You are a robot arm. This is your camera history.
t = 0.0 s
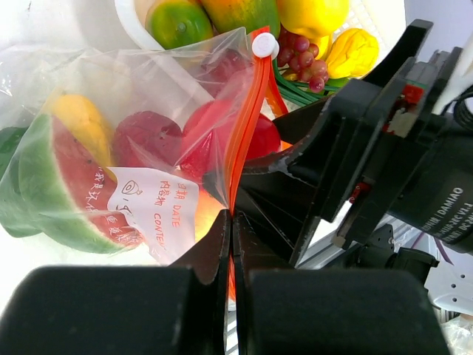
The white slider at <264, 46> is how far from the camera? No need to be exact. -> 17 centimetres.
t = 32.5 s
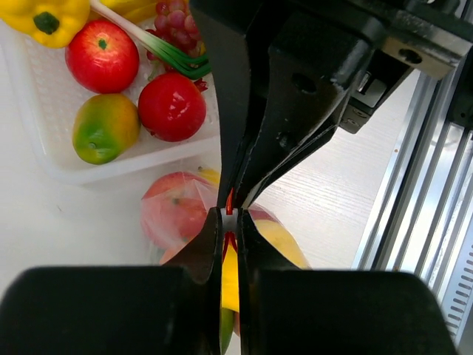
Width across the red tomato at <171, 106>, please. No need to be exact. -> 7 centimetres.
